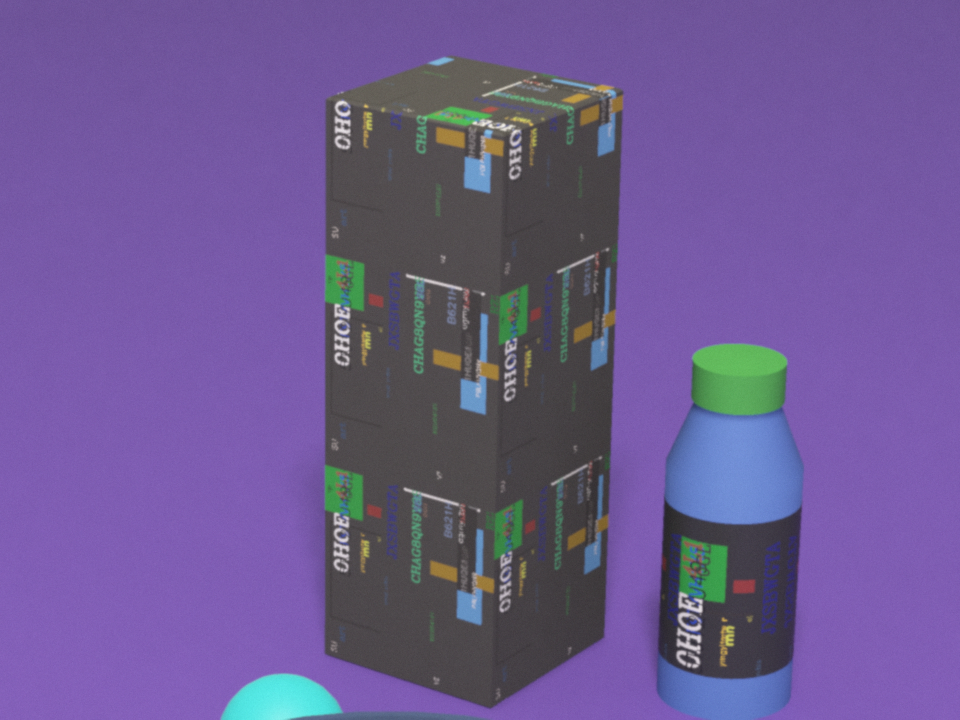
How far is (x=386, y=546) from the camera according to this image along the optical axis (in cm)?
103.7

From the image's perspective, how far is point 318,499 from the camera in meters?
1.194

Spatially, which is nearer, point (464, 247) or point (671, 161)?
point (464, 247)

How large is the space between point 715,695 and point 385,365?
0.493 feet

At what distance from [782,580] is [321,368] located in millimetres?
358

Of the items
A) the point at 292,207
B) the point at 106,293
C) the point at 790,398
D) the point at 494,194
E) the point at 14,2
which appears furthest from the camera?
the point at 14,2

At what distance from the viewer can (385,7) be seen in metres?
1.919

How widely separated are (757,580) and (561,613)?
0.252ft

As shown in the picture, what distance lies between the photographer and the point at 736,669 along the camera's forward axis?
101.9 centimetres

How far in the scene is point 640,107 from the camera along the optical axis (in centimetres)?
171.8

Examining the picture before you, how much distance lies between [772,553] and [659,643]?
5.4cm

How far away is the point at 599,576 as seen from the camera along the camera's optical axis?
3.511 feet

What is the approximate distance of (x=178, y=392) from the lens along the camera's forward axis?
1.298m

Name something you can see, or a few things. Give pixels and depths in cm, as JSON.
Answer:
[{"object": "bottle", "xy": [731, 541], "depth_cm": 100.4}]

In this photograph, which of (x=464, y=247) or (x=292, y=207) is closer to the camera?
(x=464, y=247)

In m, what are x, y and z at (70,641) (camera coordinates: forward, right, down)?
(1.073, -0.138, 0.095)

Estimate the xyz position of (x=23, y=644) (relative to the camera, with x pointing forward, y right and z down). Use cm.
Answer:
(107.0, -15.4, 9.6)

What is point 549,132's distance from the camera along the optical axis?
3.231 ft
